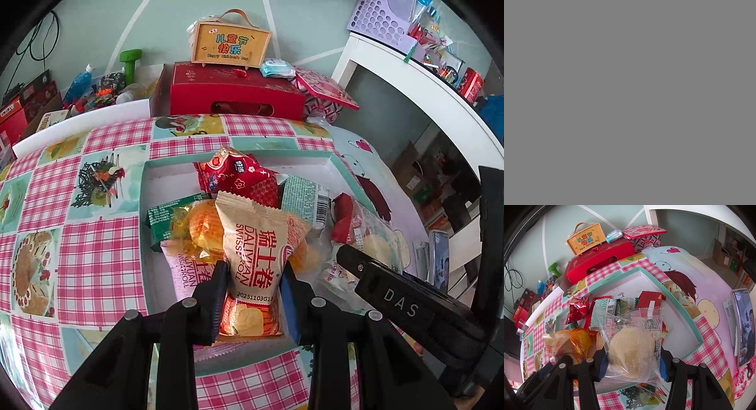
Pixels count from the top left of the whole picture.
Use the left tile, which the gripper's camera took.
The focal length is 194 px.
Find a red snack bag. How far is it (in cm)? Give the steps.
Pixel: (239, 180)
Edges: (194, 165), (277, 183)
Size in pixels = √((277 - 194)² + (183 - 165)²) = 85 px
Physical size ≈ 10.0 cm
Distance from the camera = focal length · physical size / size in pixels = 194 · 10.0 / 85 = 22.8 cm
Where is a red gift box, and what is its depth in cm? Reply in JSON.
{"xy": [233, 91], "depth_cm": 36.2}
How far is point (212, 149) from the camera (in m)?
0.269
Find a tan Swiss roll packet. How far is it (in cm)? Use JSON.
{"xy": [257, 248], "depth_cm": 10.4}
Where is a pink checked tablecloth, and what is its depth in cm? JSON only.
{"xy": [94, 252], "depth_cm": 15.9}
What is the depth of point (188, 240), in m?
0.145
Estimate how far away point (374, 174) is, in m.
0.337
